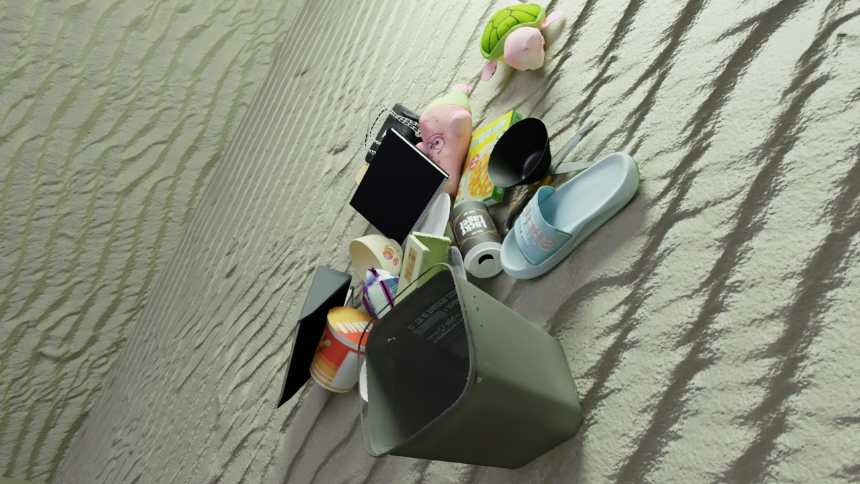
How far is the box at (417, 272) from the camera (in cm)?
102.6
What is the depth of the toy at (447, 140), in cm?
120.7
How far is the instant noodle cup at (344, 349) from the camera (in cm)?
117.5
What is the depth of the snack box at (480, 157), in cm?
110.2
